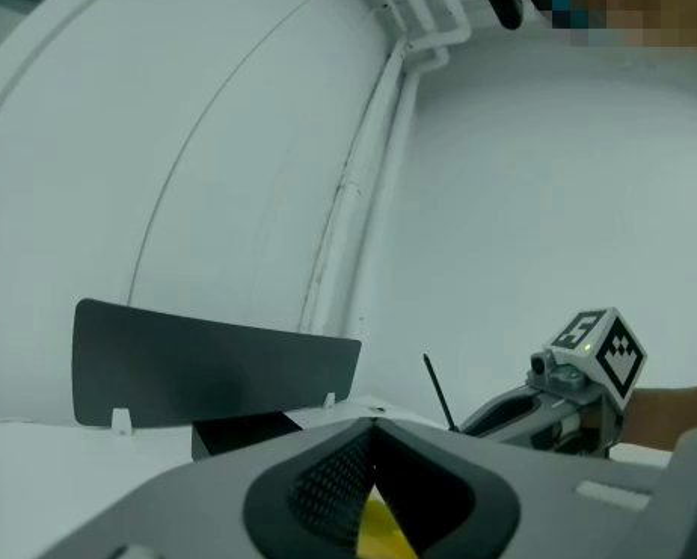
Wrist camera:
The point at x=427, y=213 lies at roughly 107.7 centimetres from the camera.
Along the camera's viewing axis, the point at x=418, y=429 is 8.0 centimetres out.
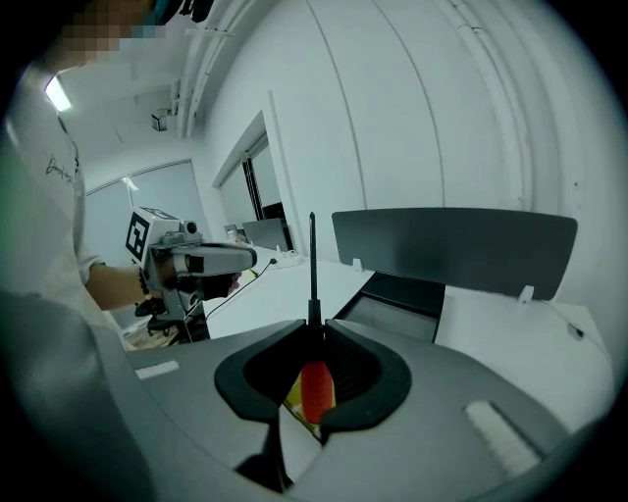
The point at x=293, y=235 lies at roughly 99.2 centimetres from the camera.
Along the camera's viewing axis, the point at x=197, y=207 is 218.8 centimetres out.
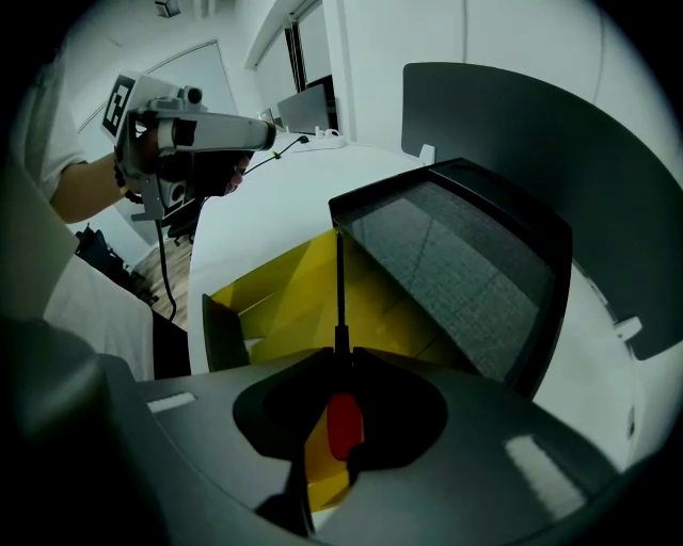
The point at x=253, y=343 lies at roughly 14.8 centimetres from the camera.
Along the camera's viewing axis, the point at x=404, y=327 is 14.1 centimetres out.
